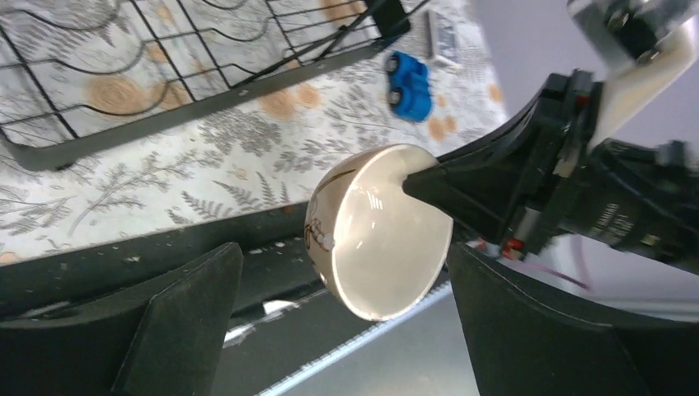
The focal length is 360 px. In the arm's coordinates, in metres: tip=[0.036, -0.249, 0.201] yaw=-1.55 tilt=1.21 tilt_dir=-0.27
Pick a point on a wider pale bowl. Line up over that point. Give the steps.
Wider pale bowl: pixel (377, 233)
Spot straight below the gripper: (210, 266)
Offset right in the picture ≈ 0.098 m
Offset up in the picture ≈ 0.025 m
Picture right, in the arm's axes = (cos(yaw), sin(yaw)) = (cos(-1.55), sin(-1.55)) = (0.021, -1.000)
Picture up, in the arm's axes = (-sin(yaw), cos(yaw)) = (1.000, 0.021)
Move = offset right × picture right + offset up × picture up = 0.098 × (0.021, -1.000) + 0.025 × (1.000, 0.021) = (0.027, -0.097) m
Target = tip + move = (0.036, -0.249) + (0.027, -0.097) = (0.063, -0.346) m
Length of the move = √(0.027² + (-0.097)²) = 0.101 m
Lined up before moving (within 0.02 m)? 0.101 ≥ 0.02, so no
